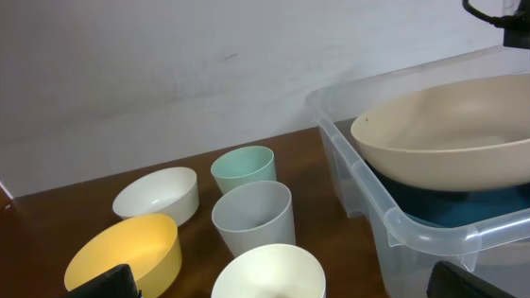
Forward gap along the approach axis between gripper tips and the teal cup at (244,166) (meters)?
0.290 meters
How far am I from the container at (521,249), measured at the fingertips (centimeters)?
14.1 centimeters
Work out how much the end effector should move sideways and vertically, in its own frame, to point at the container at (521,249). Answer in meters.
Right 0.125 meters / down 0.035 meters
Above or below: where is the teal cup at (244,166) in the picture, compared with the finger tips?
Above
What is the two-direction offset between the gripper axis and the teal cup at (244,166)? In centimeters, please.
Left 5.5 centimeters / down 9.8 centimeters
